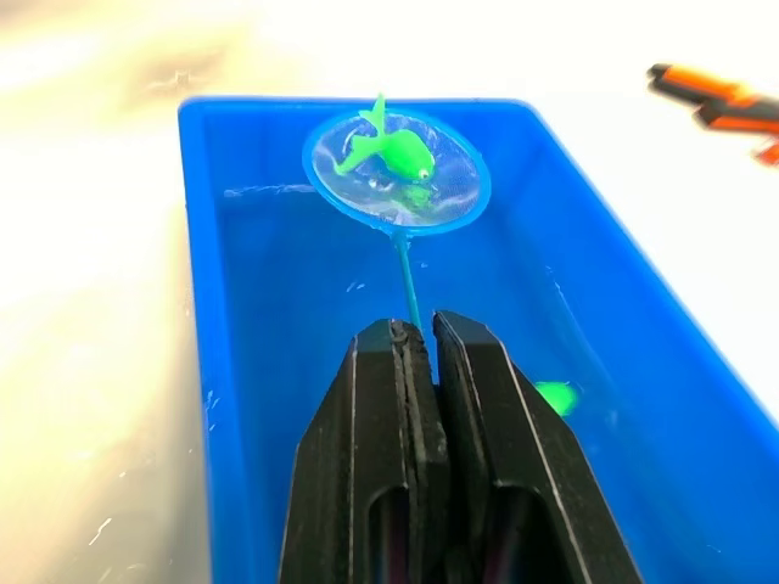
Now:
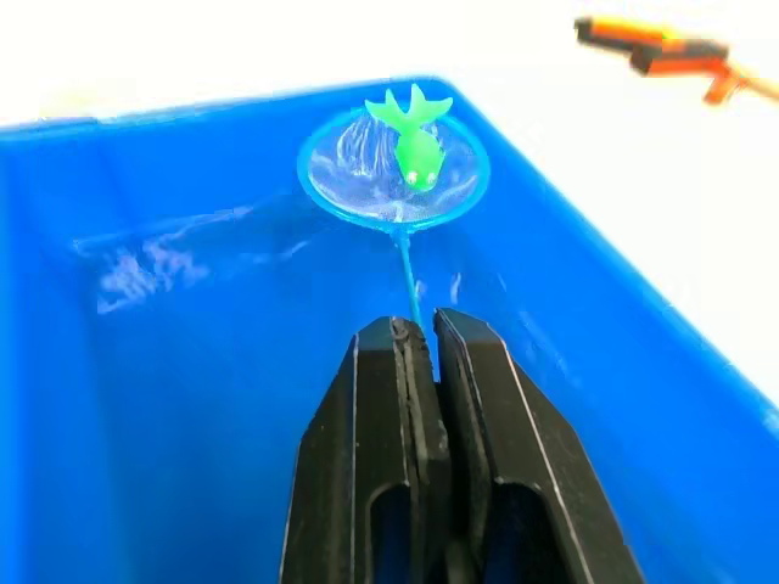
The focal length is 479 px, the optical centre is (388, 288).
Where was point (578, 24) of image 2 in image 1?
[656, 72]
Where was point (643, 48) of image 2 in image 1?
[711, 102]
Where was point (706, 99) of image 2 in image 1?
[764, 158]
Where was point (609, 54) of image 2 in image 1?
[675, 104]
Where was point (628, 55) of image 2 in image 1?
[696, 107]
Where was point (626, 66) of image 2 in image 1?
[690, 117]
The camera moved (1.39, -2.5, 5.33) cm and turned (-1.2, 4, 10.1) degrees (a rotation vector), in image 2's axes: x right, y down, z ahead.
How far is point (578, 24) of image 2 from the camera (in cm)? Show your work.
In image 1: (656, 72)
Lens distortion: small
Corrected for the turn = (656, 72) rotated by (1.2, -4, -10.1) degrees = (575, 27)
Shift in x = 575 - 578 = -3 px, too small to triangulate
Depth ~ 53.2 cm
